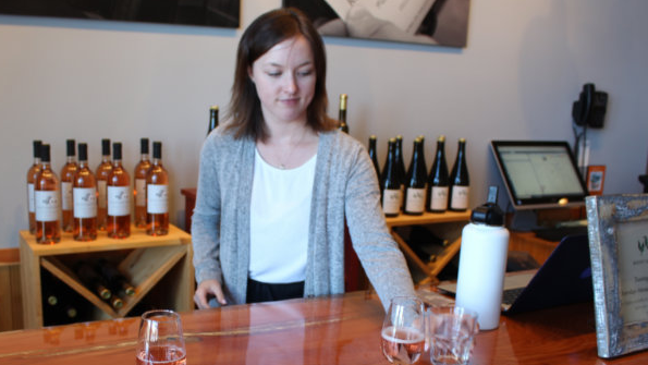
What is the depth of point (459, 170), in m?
3.312
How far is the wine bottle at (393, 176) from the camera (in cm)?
306.0
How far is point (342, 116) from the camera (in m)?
2.934
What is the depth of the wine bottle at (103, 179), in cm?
251.0
